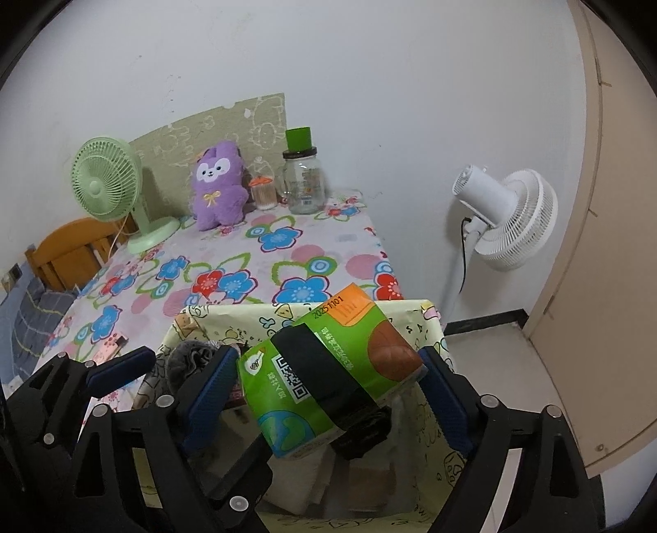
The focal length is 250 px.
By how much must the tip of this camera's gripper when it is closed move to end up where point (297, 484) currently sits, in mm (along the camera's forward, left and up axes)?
(4, 21, -104)

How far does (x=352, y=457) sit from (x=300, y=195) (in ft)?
1.557

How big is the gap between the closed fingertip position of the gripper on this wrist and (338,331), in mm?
28

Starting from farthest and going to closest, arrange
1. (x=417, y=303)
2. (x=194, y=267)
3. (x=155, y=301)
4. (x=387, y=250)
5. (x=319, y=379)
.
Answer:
(x=387, y=250)
(x=194, y=267)
(x=155, y=301)
(x=417, y=303)
(x=319, y=379)

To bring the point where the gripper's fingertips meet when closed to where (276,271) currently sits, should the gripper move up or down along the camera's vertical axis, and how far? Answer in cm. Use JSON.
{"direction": "up", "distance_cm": 5.2}

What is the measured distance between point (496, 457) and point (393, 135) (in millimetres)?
668

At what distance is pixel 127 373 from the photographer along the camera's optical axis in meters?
0.111

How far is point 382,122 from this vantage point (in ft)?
1.736

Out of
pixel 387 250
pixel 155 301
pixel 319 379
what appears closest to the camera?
pixel 319 379

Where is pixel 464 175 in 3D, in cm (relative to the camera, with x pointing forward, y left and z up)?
(50.2, -33.0, 25.3)

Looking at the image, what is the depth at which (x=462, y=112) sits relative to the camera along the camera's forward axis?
492 mm

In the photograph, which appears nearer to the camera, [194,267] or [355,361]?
[355,361]

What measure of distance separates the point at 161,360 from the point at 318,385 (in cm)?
12.5

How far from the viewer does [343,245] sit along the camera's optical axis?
0.418 metres

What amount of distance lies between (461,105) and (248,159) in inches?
23.20

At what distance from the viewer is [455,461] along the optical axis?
0.088m

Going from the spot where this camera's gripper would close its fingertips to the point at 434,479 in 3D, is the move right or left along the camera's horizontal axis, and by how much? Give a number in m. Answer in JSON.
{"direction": "right", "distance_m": 0.062}

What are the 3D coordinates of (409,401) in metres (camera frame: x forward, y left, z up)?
(0.172, -0.064, -0.093)

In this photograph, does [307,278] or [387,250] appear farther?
[387,250]

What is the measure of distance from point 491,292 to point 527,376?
1.494ft

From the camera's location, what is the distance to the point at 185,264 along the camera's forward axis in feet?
1.402

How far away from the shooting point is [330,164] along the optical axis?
0.598 m

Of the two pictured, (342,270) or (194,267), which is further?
(194,267)

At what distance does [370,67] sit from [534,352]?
135.9cm

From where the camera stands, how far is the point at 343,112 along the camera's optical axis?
51.5 centimetres

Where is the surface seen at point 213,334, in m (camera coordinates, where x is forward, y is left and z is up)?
(0.192, 0.094, -0.044)

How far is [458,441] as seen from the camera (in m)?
0.061
